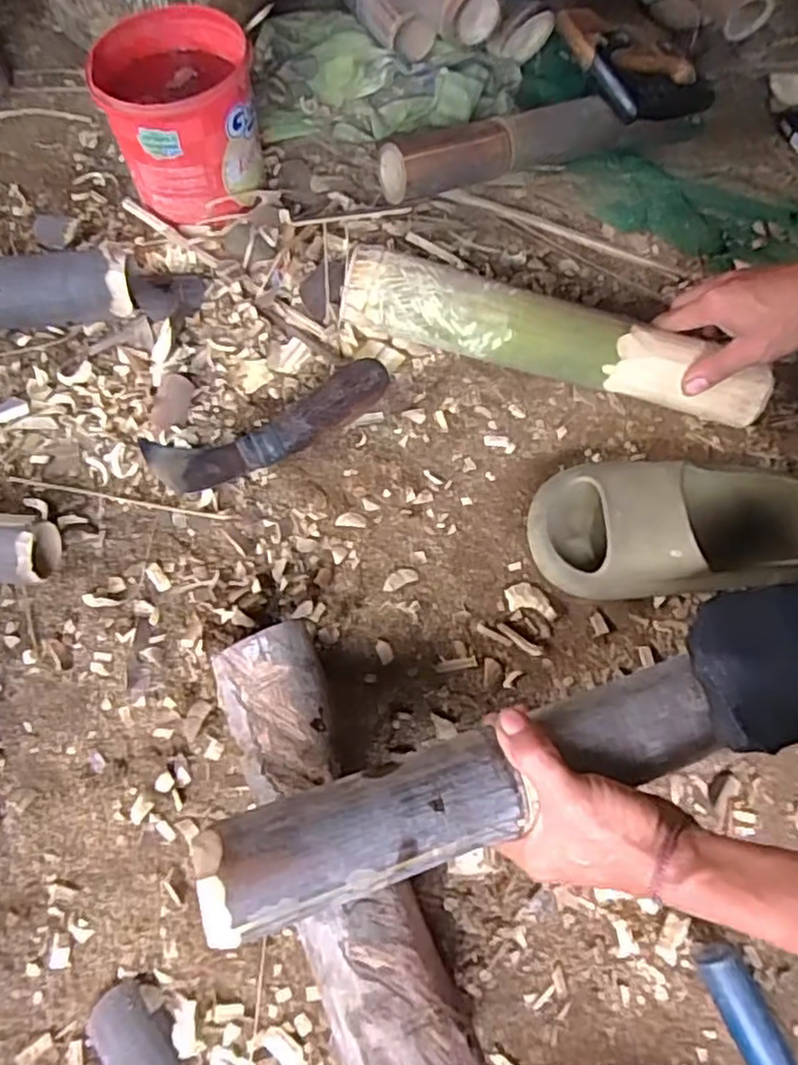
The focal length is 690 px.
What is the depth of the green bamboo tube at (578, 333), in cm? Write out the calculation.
Edges: (343, 285), (767, 402)
Physical size across the view ≈ 37.9 cm
Apparent size = sqrt((767 - 343)^2 + (402 - 285)^2) = 440 px
Depth = focal length * physical size / apparent size = 690 * 37.9 / 440 = 59.4 cm
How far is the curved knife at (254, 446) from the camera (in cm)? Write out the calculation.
Edges: (150, 471), (389, 382)
Physical size across the view ≈ 21.7 cm
Apparent size = sqrt((389 - 150)^2 + (471 - 382)^2) = 255 px
Depth = focal length * physical size / apparent size = 690 * 21.7 / 255 = 58.7 cm
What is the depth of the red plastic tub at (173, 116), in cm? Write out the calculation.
Edges: (173, 4), (175, 226)
Physical size across the view ≈ 21.4 cm
Apparent size = sqrt((175 - 173)^2 + (226 - 4)^2) = 222 px
Depth = focal length * physical size / apparent size = 690 * 21.4 / 222 = 66.5 cm
